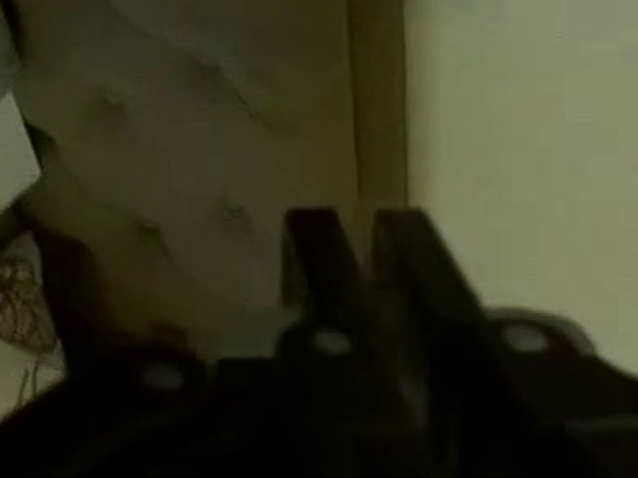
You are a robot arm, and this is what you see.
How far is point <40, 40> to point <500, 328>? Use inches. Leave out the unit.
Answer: 37.6
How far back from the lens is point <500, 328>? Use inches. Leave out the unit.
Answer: 5.4
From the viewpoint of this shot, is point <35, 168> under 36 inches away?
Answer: No.
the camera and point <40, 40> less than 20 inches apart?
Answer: No.
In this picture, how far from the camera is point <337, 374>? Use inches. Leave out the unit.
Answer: 4.9
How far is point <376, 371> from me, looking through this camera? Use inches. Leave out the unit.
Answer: 5.0
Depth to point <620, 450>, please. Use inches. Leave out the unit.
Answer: 4.2
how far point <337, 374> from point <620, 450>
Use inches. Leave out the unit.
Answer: 1.1
